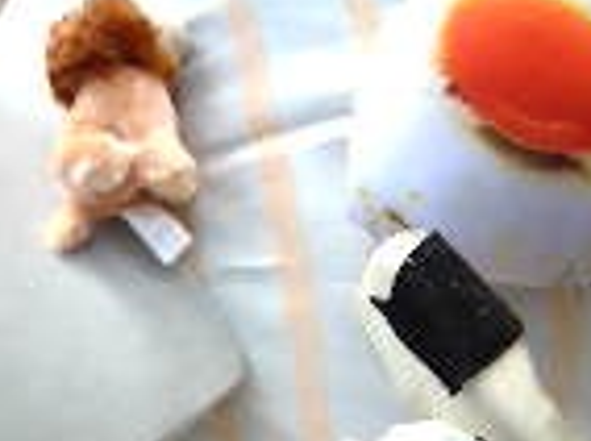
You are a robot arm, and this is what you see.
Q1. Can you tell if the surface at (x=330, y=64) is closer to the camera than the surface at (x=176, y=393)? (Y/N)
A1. N

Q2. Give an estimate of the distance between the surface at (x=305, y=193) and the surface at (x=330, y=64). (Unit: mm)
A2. around 78 millimetres

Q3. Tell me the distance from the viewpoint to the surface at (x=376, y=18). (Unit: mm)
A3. around 171 millimetres

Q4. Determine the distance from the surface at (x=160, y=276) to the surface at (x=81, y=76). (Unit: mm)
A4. around 128 millimetres

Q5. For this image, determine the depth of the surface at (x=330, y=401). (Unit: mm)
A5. around 164 millimetres

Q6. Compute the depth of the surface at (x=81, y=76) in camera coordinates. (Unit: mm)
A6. around 151 millimetres

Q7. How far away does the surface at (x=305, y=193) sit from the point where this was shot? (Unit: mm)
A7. around 190 millimetres

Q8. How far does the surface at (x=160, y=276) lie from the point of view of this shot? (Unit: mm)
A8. around 169 millimetres

